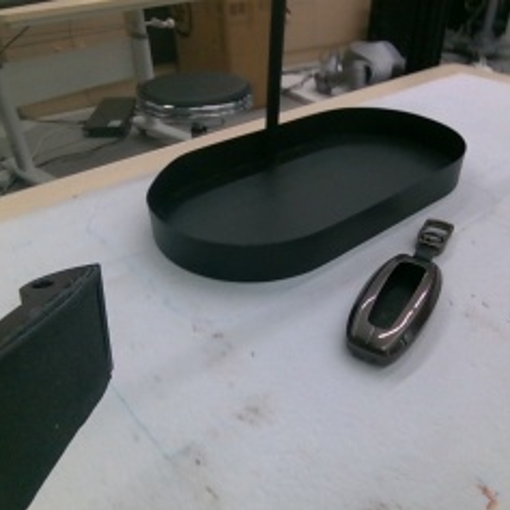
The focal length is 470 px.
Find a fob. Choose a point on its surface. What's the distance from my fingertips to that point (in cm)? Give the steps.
Where the fingertips would meet: pixel (324, 289), depth: about 11.4 cm
Fob: pixel (392, 308), depth: about 26.3 cm
Ahead = object depth - fingertip depth = 26.3 - 11.4 = 14.9 cm
Right of the fingertips: about 5.1 cm
Down from the fingertips: about 2.1 cm
Straight-line distance = sqrt(ahead^2 + right^2 + down^2) = sqrt(14.9^2 + 5.1^2 + 2.1^2) = 15.9 cm
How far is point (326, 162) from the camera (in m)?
0.446
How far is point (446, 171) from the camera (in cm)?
37.8
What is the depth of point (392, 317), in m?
0.258
